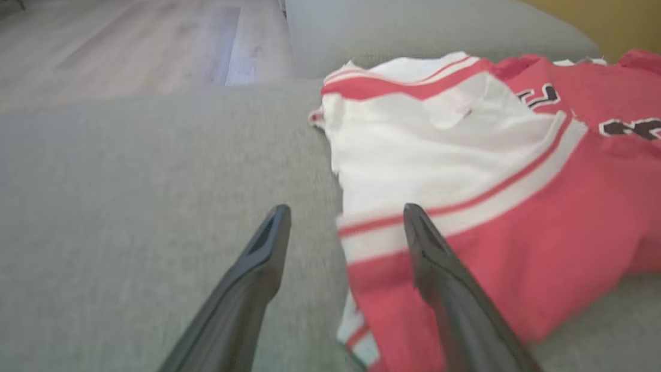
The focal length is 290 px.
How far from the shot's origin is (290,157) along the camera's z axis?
0.180 meters

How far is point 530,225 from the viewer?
12.0cm

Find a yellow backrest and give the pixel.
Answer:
(591, 2)

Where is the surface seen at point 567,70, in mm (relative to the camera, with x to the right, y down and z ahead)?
(241, -118, 280)

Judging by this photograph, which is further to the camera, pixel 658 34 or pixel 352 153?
pixel 658 34

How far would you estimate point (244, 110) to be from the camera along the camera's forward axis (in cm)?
23.1

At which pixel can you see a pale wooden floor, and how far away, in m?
(111, 33), 1.520 m

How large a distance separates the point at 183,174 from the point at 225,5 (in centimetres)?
218.1

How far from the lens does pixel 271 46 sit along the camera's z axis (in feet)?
4.550

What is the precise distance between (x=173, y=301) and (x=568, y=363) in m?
0.150

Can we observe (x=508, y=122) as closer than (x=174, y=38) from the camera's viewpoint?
Yes

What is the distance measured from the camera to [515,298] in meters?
0.102

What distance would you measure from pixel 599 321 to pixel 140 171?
0.237m

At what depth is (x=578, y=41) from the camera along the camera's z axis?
503 millimetres

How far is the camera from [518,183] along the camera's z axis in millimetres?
132

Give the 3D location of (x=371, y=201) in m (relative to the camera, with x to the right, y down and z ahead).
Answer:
(0.019, 0.007, 0.132)

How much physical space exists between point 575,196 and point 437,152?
6.5cm

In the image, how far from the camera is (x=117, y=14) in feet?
5.823

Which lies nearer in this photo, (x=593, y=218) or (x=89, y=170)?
(x=593, y=218)
